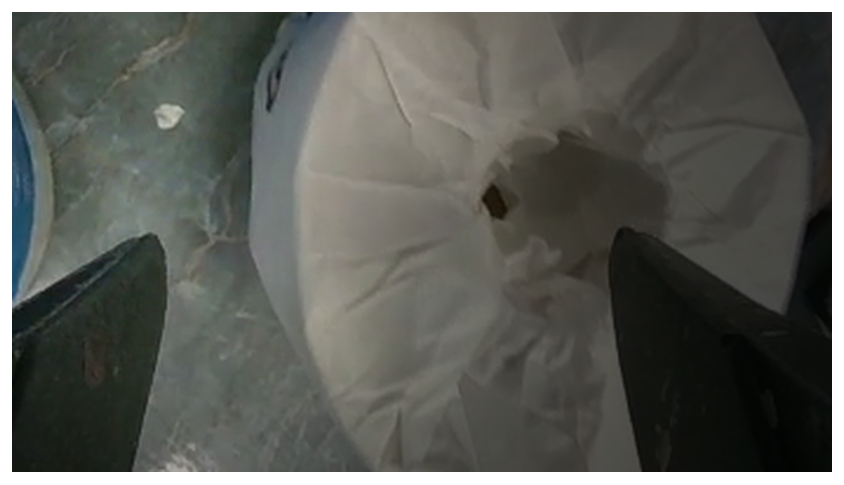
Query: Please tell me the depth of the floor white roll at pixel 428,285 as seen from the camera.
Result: roughly 15.6 cm
